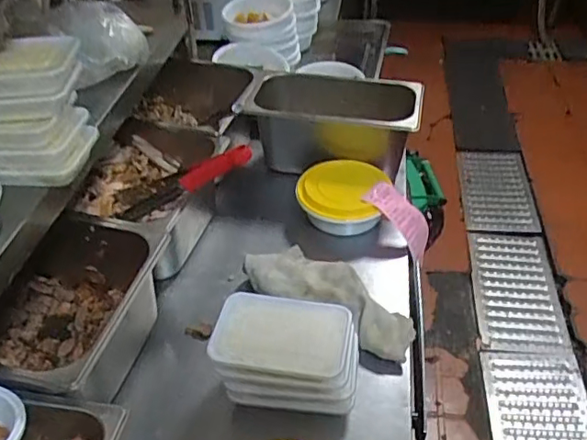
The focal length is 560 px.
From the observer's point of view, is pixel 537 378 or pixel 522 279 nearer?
pixel 537 378

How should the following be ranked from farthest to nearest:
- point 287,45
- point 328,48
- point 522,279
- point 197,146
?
1. point 522,279
2. point 328,48
3. point 287,45
4. point 197,146

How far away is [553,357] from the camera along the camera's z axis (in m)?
1.773

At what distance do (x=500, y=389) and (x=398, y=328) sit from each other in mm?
1084

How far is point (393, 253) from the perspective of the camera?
38.03 inches

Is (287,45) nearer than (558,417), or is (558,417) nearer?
(287,45)

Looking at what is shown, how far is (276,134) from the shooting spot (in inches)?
40.79

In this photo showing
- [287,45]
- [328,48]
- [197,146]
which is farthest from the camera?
[328,48]

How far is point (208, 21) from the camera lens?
1425 mm

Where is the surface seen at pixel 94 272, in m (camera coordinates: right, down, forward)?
(-0.298, 0.080, 0.838)

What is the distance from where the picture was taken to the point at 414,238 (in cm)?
97.1

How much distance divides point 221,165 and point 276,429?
0.374 m

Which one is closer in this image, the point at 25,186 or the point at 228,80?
the point at 25,186

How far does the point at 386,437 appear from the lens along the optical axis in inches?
27.55

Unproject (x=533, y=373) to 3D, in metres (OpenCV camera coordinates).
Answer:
(0.772, 0.494, 1.732)

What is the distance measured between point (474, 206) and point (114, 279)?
1858 millimetres

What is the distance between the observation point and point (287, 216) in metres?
1.031

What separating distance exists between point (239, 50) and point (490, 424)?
125.2 cm

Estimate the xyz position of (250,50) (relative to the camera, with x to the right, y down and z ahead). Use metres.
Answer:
(-0.089, -0.355, 1.201)

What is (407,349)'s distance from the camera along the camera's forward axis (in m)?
0.785

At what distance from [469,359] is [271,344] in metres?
1.287

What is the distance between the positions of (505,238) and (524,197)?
259 millimetres

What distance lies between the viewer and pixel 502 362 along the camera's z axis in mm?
1774
